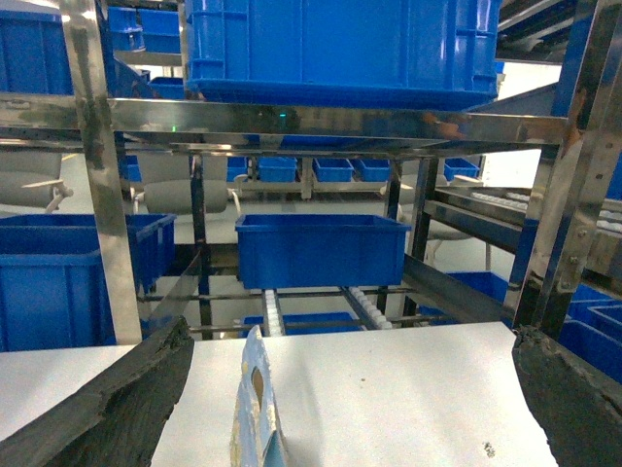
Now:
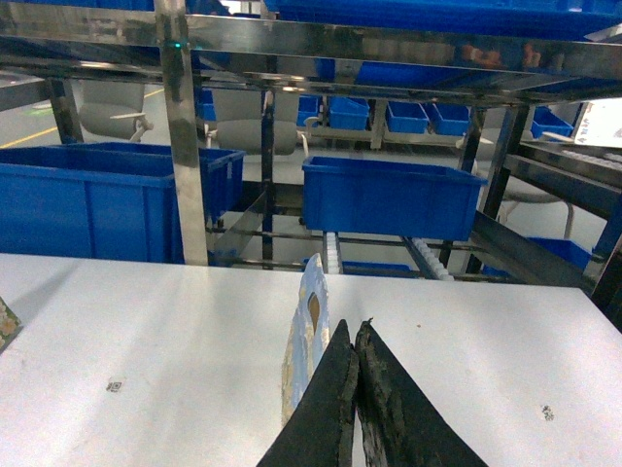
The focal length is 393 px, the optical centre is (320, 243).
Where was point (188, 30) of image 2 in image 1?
[110, 113]
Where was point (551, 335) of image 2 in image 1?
[484, 371]
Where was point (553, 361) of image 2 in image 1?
[488, 397]
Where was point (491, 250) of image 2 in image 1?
[422, 291]
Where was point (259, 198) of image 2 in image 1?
[194, 261]
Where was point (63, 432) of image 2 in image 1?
out of view
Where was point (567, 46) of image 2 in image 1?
[458, 116]
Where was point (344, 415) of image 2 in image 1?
on the gripper
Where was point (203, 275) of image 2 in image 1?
hidden
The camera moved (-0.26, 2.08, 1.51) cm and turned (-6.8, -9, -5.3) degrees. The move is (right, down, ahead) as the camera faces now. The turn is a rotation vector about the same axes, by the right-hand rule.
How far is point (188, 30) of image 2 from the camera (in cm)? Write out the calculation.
Match in image 1: (110, 113)
Lens distortion: small
Without the rotation = (110, 113) rotated by (6.8, 9, 5.3) degrees = (190, 54)
Shift in y = 54 - 30 = 24 px
Pixels from centre = 54 - 243 = -189 px
Depth = (focal length * move down - pixels from centre * move ahead) / shift = (393 * 2.08 - (-189) * 1.51) / 24 = (817.44 - (-285.39)) / 24 = 1102.83 / 24 = 46.0 cm
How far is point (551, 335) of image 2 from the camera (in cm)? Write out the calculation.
Match in image 1: (484, 371)
Lens distortion: small
Without the rotation = (484, 371) rotated by (6.8, 9, 5.3) degrees = (543, 347)
Shift in y = 347 - 335 = 12 px
Pixels from centre = 347 - 243 = 104 px
Depth = (focal length * move down - pixels from centre * move ahead) / shift = (393 * 2.08 - 104 * 1.51) / 12 = (817.44 - 157.04) / 12 = 660.4 / 12 = 55.0 cm
